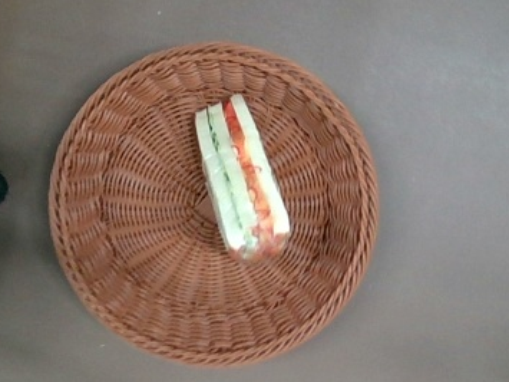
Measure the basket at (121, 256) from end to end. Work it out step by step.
Physical size ~ 29.0 cm
Edges: (49, 204), (377, 204)
Size in the image = 377 - 49 = 328 px
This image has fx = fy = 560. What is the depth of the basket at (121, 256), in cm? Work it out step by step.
Distance from the camera = focal length * physical size / size in the image = 560 * 29.0 / 328 = 49.5 cm
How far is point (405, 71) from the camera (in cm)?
51.3
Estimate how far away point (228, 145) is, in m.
0.461
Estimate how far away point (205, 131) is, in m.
0.476
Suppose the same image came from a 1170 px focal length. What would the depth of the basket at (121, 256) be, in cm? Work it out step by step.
Distance from the camera = focal length * physical size / size in the image = 1170 * 29.0 / 328 = 103.4 cm
